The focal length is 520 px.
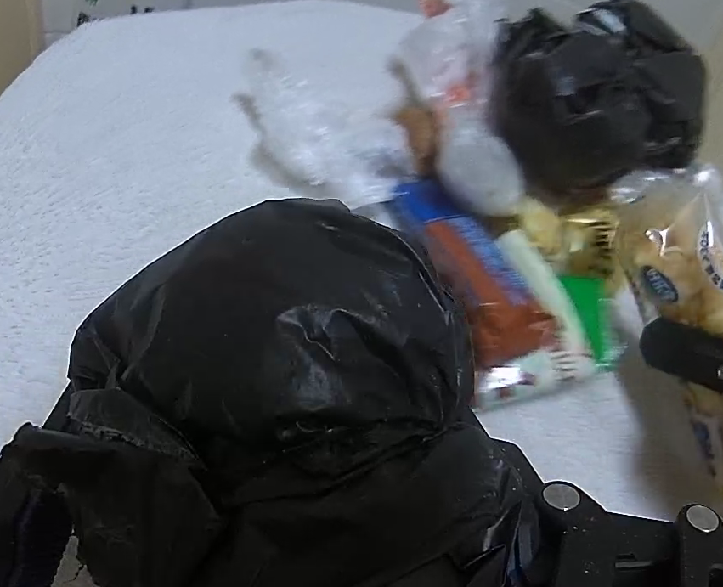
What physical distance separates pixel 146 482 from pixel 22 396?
0.369 feet

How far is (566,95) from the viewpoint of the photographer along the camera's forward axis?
0.218m

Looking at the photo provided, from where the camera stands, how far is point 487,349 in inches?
7.95

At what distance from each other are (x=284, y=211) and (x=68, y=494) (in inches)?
2.43

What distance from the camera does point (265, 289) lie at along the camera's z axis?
81mm

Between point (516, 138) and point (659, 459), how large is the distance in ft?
0.549

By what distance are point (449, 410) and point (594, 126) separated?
186 mm

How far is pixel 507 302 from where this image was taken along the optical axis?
0.712 ft

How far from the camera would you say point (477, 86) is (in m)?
0.262

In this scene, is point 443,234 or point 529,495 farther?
point 443,234

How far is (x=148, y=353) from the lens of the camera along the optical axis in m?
0.080

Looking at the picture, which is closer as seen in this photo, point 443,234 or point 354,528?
point 354,528

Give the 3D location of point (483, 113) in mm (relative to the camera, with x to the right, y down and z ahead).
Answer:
(67, -92, 259)

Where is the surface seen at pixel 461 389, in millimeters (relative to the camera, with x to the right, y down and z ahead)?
(17, 16, 87)

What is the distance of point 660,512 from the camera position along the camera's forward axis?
0.606ft

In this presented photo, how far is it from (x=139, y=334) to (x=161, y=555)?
3.8 centimetres

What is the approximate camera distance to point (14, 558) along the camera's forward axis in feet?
0.200

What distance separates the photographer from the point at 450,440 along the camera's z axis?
8.0 cm

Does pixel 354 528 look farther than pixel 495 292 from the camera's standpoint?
No

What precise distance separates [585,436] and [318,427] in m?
0.161

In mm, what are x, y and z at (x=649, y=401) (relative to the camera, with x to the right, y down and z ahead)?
(137, 53, 217)
